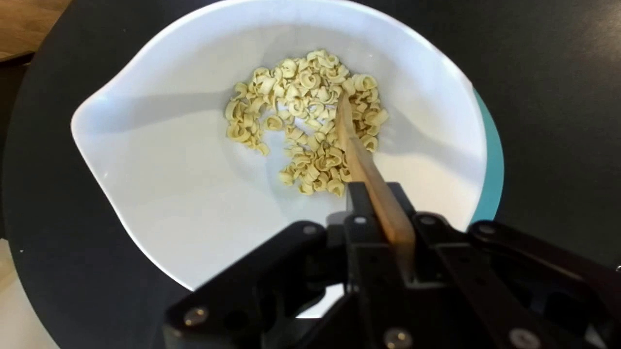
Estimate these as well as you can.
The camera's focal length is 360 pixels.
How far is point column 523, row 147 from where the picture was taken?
44.1 cm
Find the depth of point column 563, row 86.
40.8 cm
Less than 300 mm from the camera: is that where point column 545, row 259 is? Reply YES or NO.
YES
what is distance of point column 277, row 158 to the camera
41.0 cm
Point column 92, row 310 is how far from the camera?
56.1 cm
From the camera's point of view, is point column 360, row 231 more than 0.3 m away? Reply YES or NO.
NO
